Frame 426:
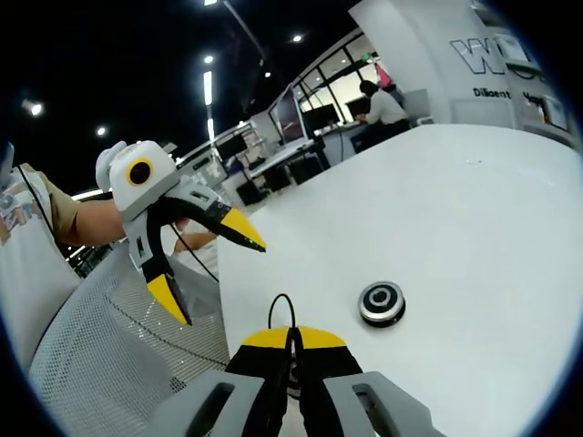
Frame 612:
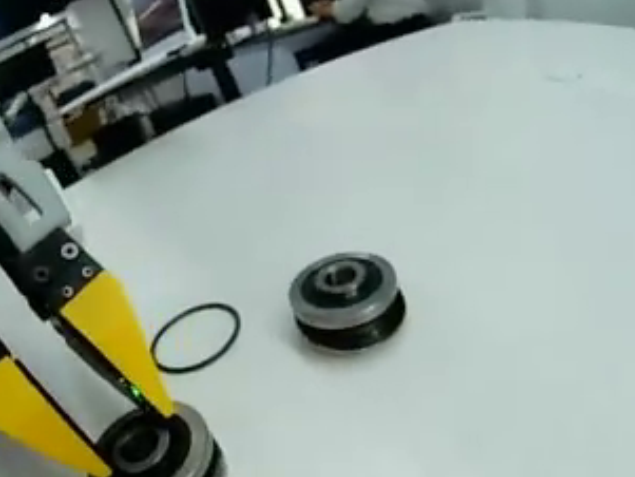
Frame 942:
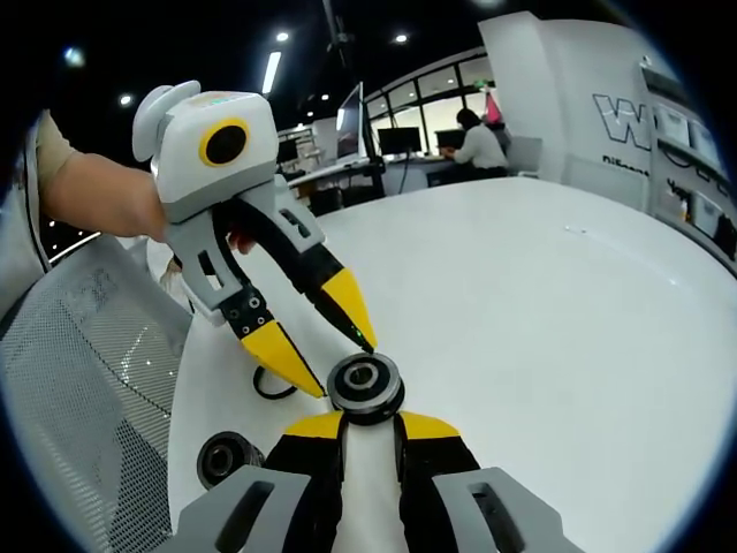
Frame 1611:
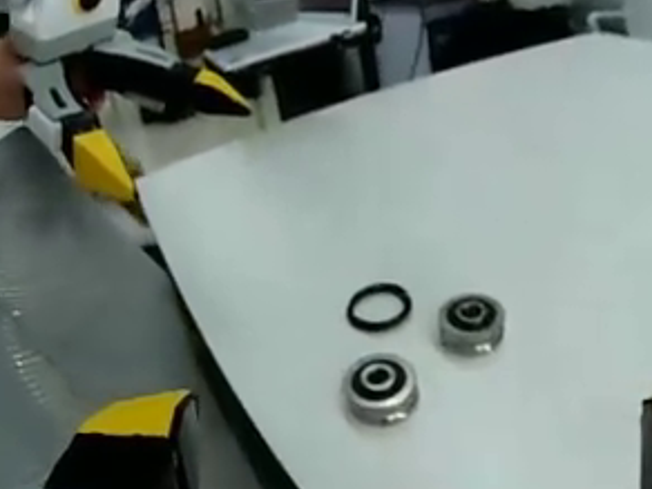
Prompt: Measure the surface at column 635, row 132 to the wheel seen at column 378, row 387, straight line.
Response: Somewhere around 0.48 meters.

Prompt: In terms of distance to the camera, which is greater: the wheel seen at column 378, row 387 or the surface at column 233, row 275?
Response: The surface at column 233, row 275 sits farther back.

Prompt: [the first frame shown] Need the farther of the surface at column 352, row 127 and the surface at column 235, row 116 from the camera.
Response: The surface at column 235, row 116 is the more distant one.

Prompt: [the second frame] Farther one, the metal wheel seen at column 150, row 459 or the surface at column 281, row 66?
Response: The surface at column 281, row 66 lies farther out.

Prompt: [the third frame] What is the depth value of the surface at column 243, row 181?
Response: The depth is 0.12 meters.

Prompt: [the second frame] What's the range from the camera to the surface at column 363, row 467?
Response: 0.12 meters or so.

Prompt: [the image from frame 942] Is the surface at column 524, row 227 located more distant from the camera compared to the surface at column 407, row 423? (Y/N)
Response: Y

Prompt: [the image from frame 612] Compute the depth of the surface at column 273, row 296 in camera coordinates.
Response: Maybe 0.20 meters.

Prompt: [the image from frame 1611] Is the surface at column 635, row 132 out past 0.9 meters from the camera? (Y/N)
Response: N

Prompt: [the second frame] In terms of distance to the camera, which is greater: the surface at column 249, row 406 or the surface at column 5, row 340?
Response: The surface at column 5, row 340, it's more distant.

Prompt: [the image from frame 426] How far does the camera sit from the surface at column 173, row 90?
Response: The surface at column 173, row 90 sits about 1.95 meters away.

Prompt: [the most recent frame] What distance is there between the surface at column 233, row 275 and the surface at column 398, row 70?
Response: About 2.13 meters apart.

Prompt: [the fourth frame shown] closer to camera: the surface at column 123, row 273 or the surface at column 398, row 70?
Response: That would be the surface at column 123, row 273.

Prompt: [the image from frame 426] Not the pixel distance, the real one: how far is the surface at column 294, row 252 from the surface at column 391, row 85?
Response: I'd say 2.44 meters.

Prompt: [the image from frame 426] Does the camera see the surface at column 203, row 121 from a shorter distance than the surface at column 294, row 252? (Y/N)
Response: N

